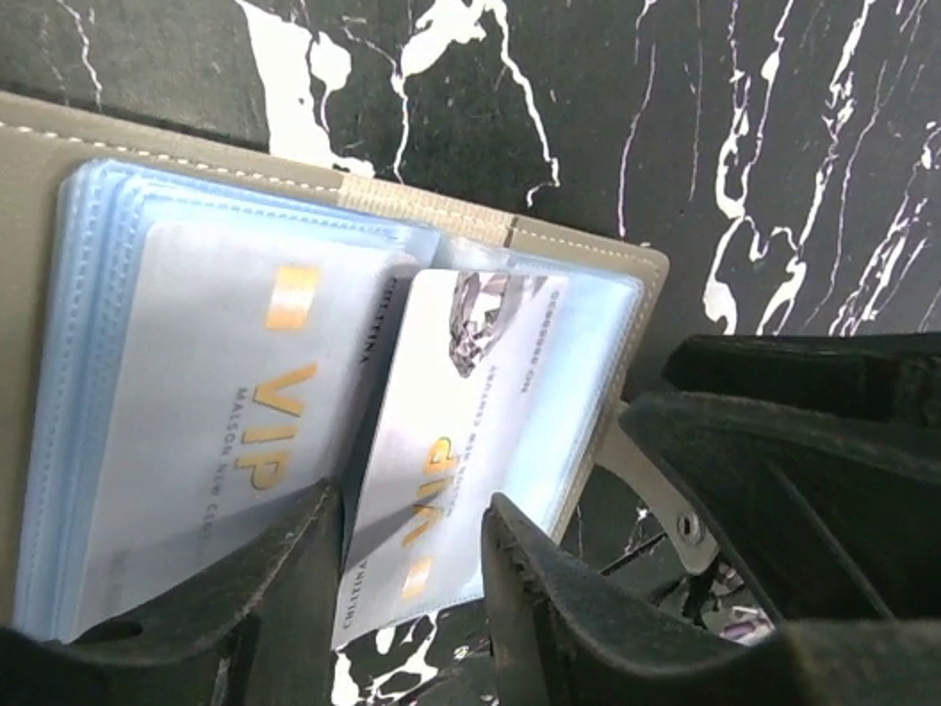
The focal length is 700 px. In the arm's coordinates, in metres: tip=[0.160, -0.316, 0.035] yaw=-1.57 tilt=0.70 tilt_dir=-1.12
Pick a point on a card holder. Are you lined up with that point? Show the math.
Card holder: at (24, 145)
Spot straight below the gripper: (401, 500)
Offset right in the picture ~ -0.050 m
Offset up in the picture ~ 0.078 m
Picture right, in the arm's axes = (cos(yaw), sin(yaw)) = (cos(-1.57), sin(-1.57)) = (0.001, -1.000)
Picture up, in the arm's axes = (-sin(yaw), cos(yaw)) = (1.000, 0.001)
Move = offset right * picture right + offset up * picture up = -0.050 * (0.001, -1.000) + 0.078 * (1.000, 0.001) = (0.078, 0.050) m
Target = tip + move = (0.160, -0.316) + (0.078, 0.050) = (0.238, -0.266) m
Length of the move = sqrt(0.078**2 + 0.050**2) = 0.093 m
Lined up (within 0.02 m)? 0.093 >= 0.02, so no
